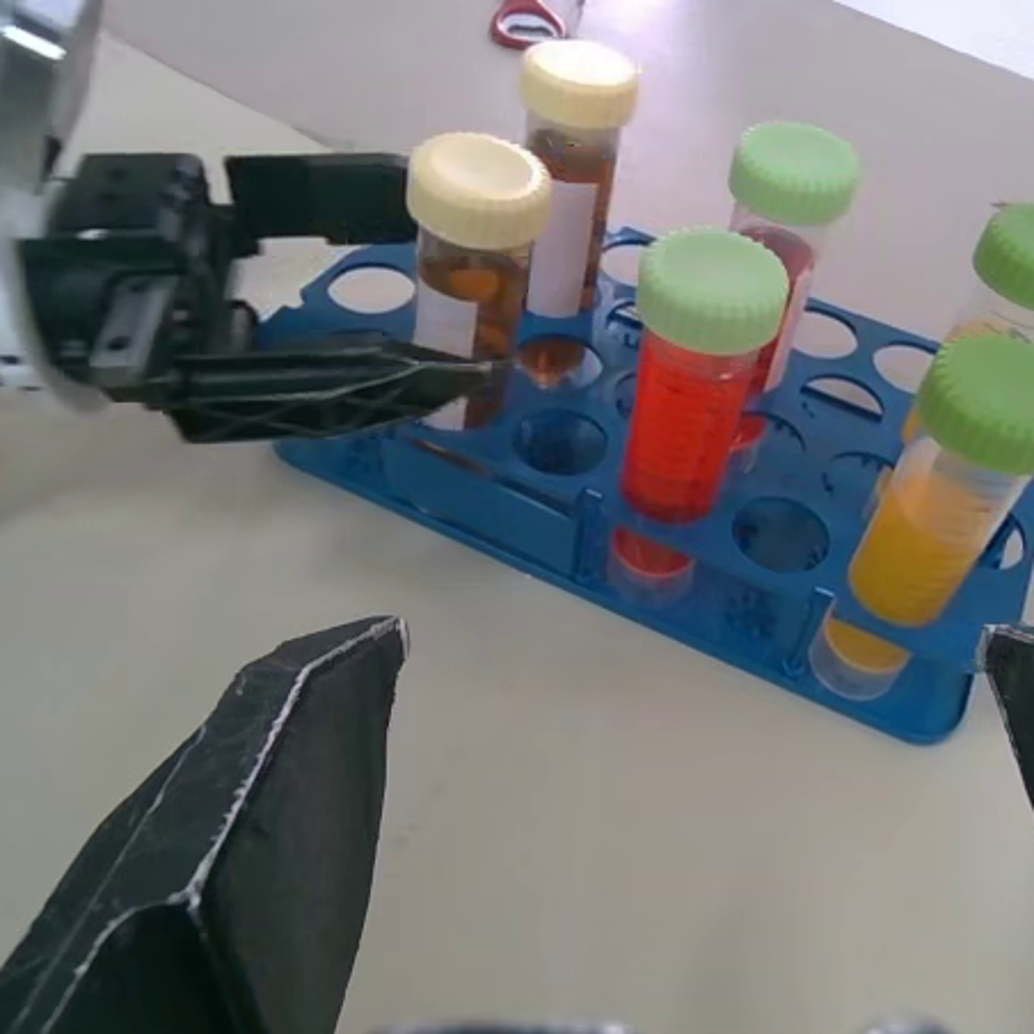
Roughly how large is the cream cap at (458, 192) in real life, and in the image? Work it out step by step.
Actual span ≈ 3.5 cm
Edge pixels: (408, 192), (550, 192)
Span in the image = 550 − 408 = 142 px
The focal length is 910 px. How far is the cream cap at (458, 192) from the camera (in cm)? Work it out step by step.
Depth = focal length × actual span / span in the image = 910 × 3.5 / 142 = 22.4 cm
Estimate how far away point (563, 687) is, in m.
0.272
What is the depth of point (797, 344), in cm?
34.5
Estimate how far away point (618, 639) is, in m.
0.285
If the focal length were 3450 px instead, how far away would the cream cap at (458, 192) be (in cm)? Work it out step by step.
Depth = focal length × actual span / span in the image = 3450 × 3.5 / 142 = 85.0 cm
